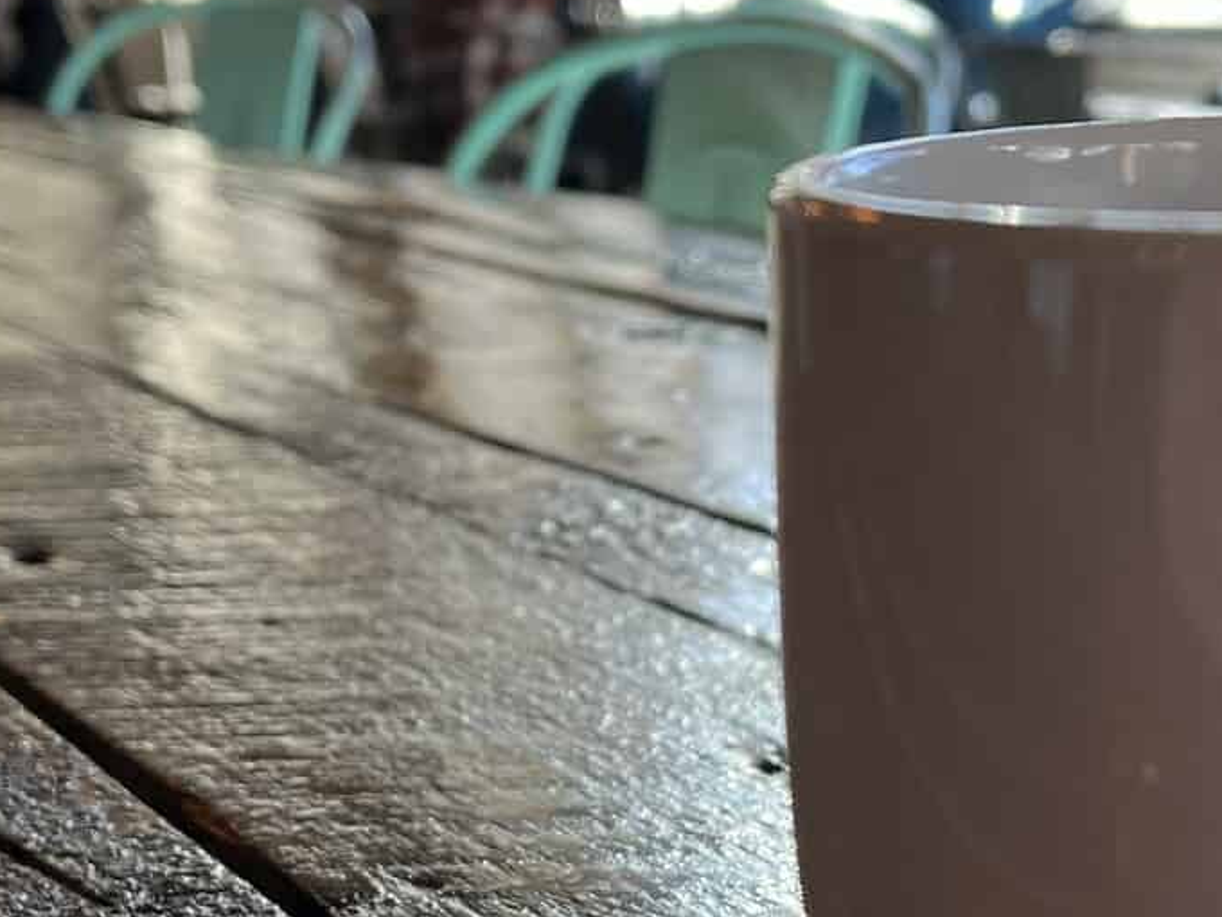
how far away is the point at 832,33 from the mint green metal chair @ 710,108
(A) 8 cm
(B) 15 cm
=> B
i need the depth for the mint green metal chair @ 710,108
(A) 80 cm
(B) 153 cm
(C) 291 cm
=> C
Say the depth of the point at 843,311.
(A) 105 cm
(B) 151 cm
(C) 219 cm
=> A
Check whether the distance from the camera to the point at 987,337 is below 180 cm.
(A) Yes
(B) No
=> A
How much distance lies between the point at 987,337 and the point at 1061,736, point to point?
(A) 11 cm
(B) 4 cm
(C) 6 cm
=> A
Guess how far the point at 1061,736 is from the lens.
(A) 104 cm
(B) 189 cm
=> A
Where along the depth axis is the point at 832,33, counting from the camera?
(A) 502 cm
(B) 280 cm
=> B
